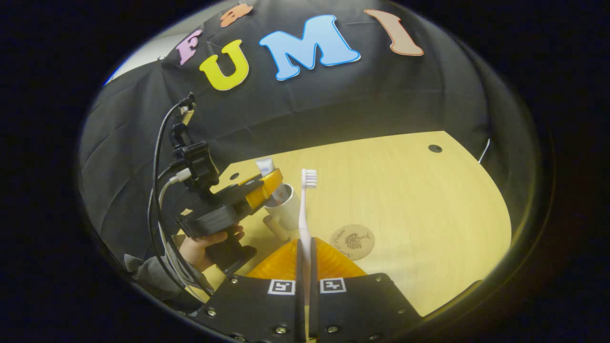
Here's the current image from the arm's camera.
Prompt: Find which of point (358, 89) and point (351, 144) lies farther from the camera.
Response: point (351, 144)

Prompt: Which is farther away in this picture, point (381, 151) or point (264, 126)?
Response: point (264, 126)

Prompt: What distance is point (256, 287) from the camera at (millimeters)?
Response: 63

Prompt: What is the direct line distance between point (381, 151) and point (380, 89) (millimeters)?
Response: 264

Prompt: Measure point (358, 89) to point (324, 209), straight line. Give it in millimeters.
Response: 475

Prompt: How far is point (324, 209) from where the picture was taken (millimeters)?
Response: 383

Prompt: Depth to point (380, 89), please. Give it in millimeters.
Response: 417

